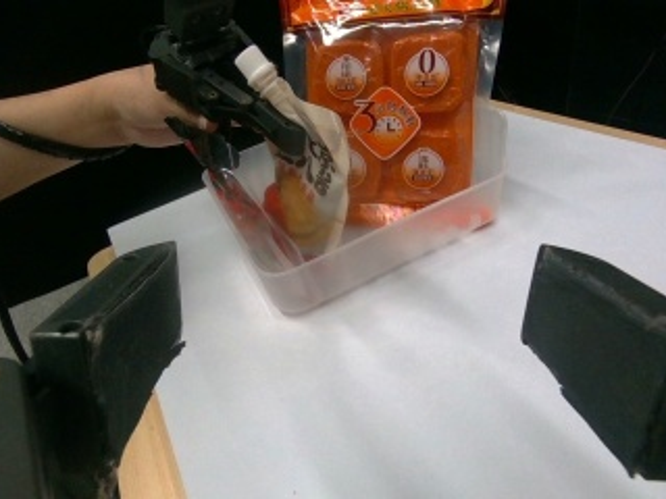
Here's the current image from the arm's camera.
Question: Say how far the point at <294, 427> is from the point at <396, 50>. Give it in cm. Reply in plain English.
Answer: The point at <294, 427> and the point at <396, 50> are 30cm apart.

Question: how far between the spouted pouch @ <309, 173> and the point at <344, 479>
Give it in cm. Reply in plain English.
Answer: The distance of the spouted pouch @ <309, 173> from the point at <344, 479> is about 18cm.

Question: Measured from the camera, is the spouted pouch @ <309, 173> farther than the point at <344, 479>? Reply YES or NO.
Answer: YES

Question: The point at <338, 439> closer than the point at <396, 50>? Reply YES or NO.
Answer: YES

